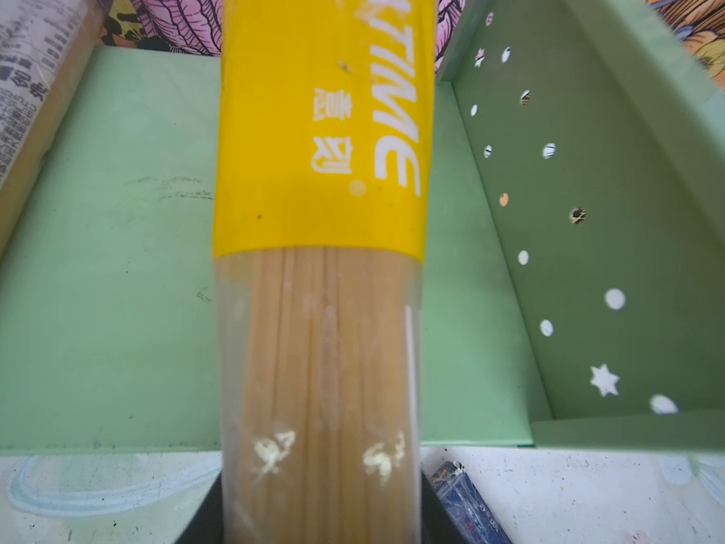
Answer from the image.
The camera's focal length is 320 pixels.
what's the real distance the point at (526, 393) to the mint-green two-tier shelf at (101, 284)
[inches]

Approximately 6.8 inches

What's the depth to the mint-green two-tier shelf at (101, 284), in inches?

Approximately 4.4 inches

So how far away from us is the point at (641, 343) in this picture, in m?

Approximately 0.105 meters

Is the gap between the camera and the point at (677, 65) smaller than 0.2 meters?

Yes

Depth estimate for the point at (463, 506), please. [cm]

Approximately 33.4 centimeters

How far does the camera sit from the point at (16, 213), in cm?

Approximately 11.0 centimeters

